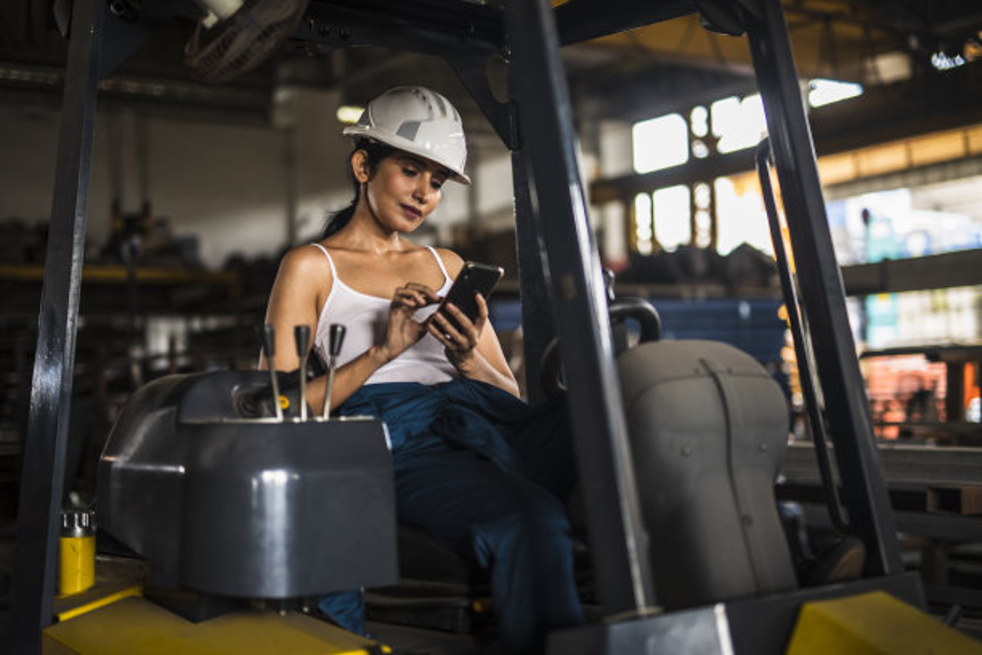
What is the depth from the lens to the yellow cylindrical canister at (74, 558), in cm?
233.6
